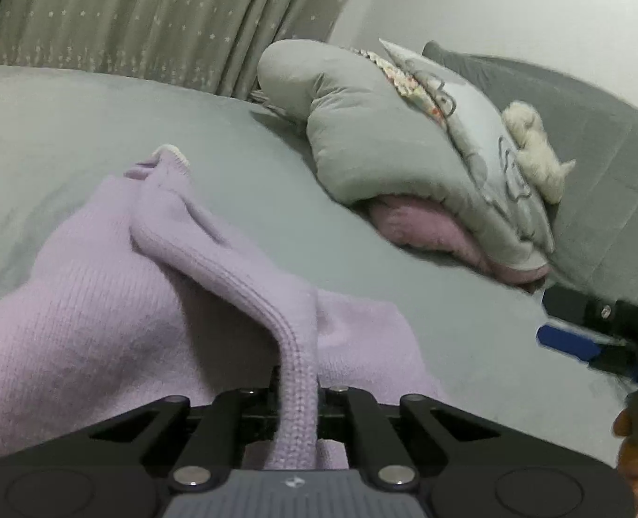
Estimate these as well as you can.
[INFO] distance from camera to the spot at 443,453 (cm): 6
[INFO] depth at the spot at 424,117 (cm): 58
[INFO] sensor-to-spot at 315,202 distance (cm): 54
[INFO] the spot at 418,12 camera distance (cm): 187
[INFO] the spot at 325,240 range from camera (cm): 45
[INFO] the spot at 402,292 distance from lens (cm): 42
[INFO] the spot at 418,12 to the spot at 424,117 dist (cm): 199
